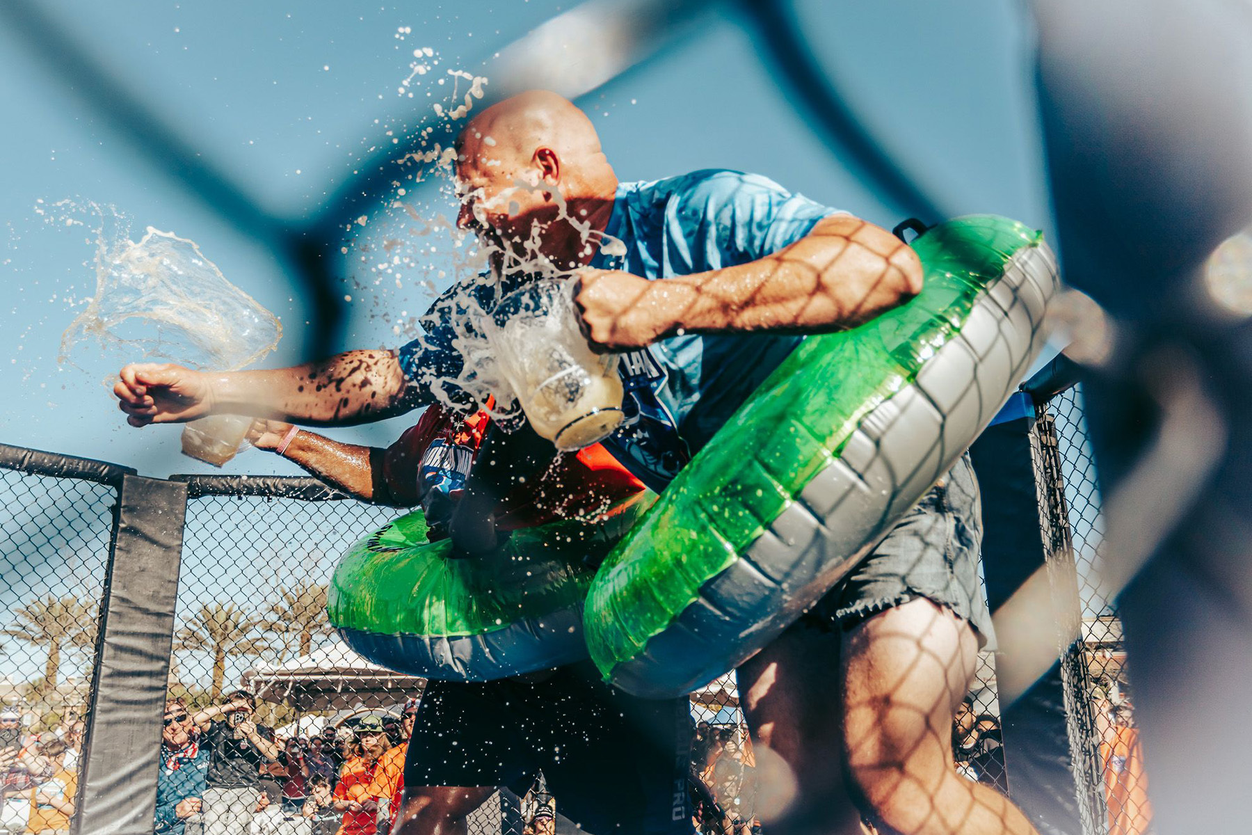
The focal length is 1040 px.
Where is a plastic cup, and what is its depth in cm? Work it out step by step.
Pixel: (555, 366)
Endpoints: (513, 291), (595, 442)
Size in the image = sqrt((595 - 513)**2 + (442 - 291)**2) = 172 px
Real size ~ 17.7 cm
Depth = focal length * real size / size in the image = 1040 * 17.7 / 172 = 107.0 cm
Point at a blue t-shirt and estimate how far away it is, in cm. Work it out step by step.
Pixel: (685, 361)
Endpoints: (467, 406), (816, 203)
Size in the image = sqrt((816 - 467)**2 + (406 - 203)**2) = 404 px
Real size ~ 46.4 cm
Depth = focal length * real size / size in the image = 1040 * 46.4 / 404 = 119.4 cm
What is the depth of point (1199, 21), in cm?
90.7
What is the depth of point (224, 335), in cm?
150.2
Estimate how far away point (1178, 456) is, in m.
0.969
